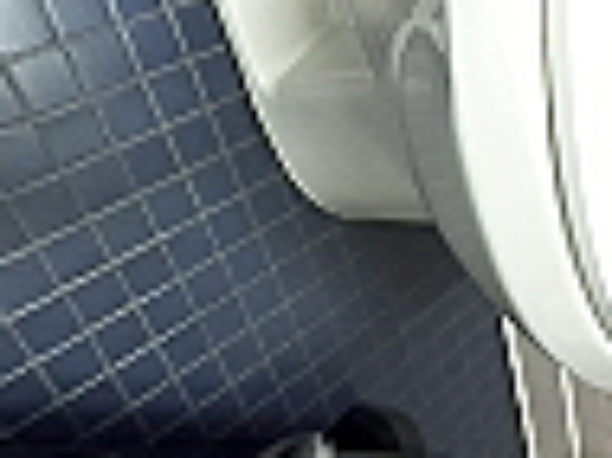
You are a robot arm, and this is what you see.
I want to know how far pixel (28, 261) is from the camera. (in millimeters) Close to 578 mm.
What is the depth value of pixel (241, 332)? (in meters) 0.711 m from the camera.
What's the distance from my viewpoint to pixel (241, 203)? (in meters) About 0.683 m.
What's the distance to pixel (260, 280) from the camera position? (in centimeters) Roughly 71.3 cm from the viewpoint.
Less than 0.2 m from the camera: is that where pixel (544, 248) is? no
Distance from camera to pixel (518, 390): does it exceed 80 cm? yes
